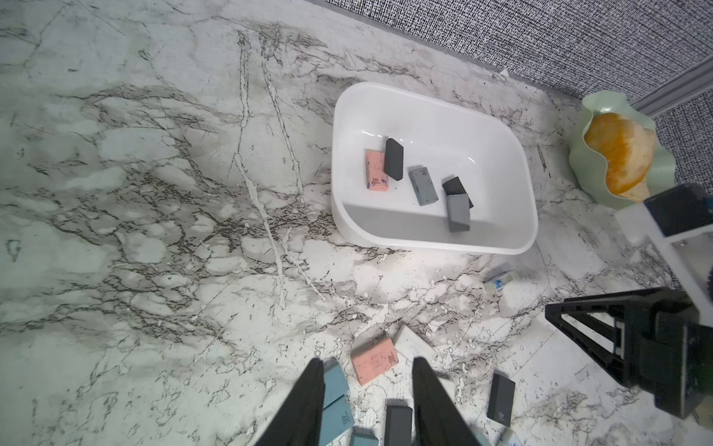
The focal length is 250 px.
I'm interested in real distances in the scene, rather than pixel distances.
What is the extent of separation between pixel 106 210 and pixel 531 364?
46.5cm

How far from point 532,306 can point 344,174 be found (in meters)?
0.293

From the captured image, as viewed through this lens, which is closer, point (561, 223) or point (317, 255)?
point (317, 255)

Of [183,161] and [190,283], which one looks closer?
[190,283]

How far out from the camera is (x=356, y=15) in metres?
0.369

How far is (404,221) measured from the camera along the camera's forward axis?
11.64 inches

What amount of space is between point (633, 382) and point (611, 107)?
1.478 ft

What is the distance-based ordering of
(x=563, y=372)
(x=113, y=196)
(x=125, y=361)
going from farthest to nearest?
(x=563, y=372), (x=113, y=196), (x=125, y=361)

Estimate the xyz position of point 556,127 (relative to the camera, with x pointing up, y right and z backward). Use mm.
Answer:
(162, 360, -442)

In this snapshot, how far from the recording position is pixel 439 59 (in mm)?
392

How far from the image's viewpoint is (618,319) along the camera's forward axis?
18.6 centimetres

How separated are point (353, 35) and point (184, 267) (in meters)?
0.341

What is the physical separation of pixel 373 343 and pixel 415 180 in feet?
0.592

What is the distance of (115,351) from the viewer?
19.4 centimetres

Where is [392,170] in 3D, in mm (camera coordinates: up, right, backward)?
(58, 43, -297)

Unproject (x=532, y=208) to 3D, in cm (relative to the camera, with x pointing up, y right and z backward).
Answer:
(1.6, 20.4, -28.4)

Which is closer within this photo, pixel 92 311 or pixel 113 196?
pixel 92 311

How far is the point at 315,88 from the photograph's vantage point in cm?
31.0

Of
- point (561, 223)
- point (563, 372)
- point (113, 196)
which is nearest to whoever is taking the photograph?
point (113, 196)

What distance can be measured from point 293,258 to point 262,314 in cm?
5.4

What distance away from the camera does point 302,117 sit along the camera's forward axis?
294 millimetres

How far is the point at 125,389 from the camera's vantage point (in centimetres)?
19.0

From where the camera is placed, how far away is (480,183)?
13.66 inches
